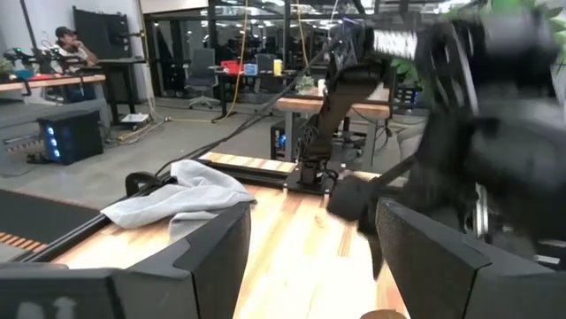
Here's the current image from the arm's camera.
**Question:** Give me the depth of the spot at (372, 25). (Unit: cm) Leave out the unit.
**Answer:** 37.5

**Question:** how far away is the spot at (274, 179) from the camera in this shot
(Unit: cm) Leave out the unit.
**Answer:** 79.3

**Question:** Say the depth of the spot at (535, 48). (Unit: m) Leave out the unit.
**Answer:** 0.199

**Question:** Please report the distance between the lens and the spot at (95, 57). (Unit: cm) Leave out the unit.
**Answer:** 376.0

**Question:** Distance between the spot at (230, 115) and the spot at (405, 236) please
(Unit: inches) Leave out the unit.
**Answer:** 209.2

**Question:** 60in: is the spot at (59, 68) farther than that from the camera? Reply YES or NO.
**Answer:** YES

